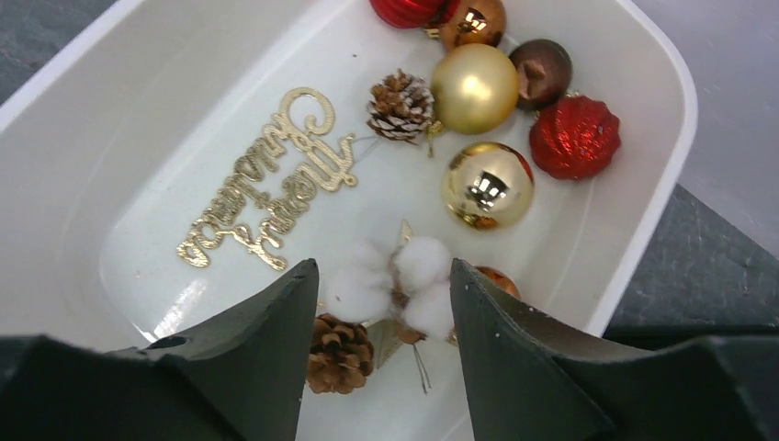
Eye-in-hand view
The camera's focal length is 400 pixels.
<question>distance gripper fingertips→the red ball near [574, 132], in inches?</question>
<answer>6.5 inches, roughly.</answer>
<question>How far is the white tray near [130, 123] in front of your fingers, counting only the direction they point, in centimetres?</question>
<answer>It's 9.9 centimetres.</answer>
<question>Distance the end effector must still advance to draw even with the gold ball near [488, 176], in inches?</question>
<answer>3.4 inches ahead.</answer>
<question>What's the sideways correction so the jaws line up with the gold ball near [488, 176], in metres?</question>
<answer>0.060 metres right or so.</answer>
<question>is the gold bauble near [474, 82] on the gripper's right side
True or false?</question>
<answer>true</answer>
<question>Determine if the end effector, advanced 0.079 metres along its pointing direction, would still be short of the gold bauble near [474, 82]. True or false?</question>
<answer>true</answer>
